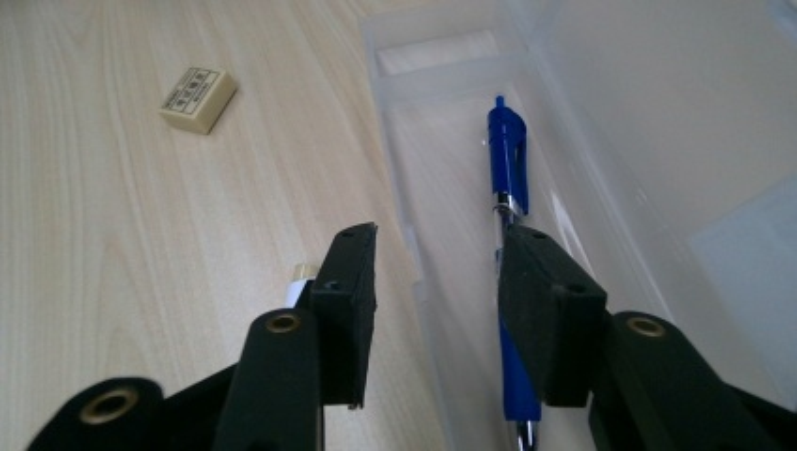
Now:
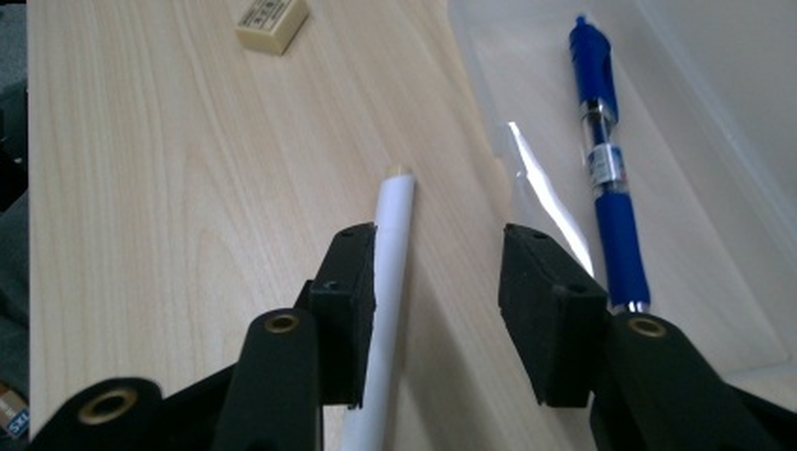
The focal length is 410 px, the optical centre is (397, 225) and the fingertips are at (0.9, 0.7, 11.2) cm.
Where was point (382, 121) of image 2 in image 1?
[300, 208]
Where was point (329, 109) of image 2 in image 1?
[249, 195]
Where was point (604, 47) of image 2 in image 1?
[520, 131]
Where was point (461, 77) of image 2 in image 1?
[380, 158]
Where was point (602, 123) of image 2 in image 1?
[510, 218]
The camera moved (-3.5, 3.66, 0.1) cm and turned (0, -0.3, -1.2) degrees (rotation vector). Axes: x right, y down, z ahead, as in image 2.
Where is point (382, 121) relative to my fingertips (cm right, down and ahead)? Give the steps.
In image 1: (300, 208)
Lens distortion: small
Corrected for the turn = (300, 208) rotated by (0, 0.3, 1.2) degrees = (303, 206)
Shift in y = 206 - 121 = 85 px
Pixels from centre = 206 - 225 = -19 px
Depth = (focal length × move down - pixels from centre × move ahead) / shift = (410 × 3.66 - (-19) × 0.1) / 85 = (1500.6 - (-1.9)) / 85 = 1502.5 / 85 = 17.7 cm
Right of the camera = (x - centre x) × depth / focal length = (382 - 397) × 17.7 / 410 = -0.6 cm
Down from the camera = (y - centre y) × depth / focal length = (121 - 225) × 17.7 / 410 = -4.5 cm
Offset = (right, down, depth) - fingertips = (-0.6, -4.5, 17.7) - (0.9, 0.7, 11.2) = (-1.5, -5.2, 6.5) cm
Would the fingertips close on that exact spot? no
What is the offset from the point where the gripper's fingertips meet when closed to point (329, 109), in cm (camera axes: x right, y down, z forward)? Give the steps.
In image 1: (249, 195)
Lens distortion: small
Corrected for the turn = (249, 195) rotated by (0, 0.3, 1.2) degrees = (252, 192)
Shift in y = 192 - 109 = 83 px
Pixels from centre = 192 - 225 = -33 px
Depth = (focal length × move down - pixels from centre × move ahead) / shift = (410 × 3.66 - (-33) × 0.1) / 83 = (1500.6 - (-3.3)) / 83 = 1503.9 / 83 = 18.1 cm
Right of the camera = (x - centre x) × depth / focal length = (329 - 397) × 18.1 / 410 = -3.0 cm
Down from the camera = (y - centre y) × depth / focal length = (109 - 225) × 18.1 / 410 = -5.1 cm
Offset = (right, down, depth) - fingertips = (-3.0, -5.1, 18.1) - (0.9, 0.7, 11.2) = (-3.9, -5.8, 6.9) cm
Would the fingertips close on that exact spot? no
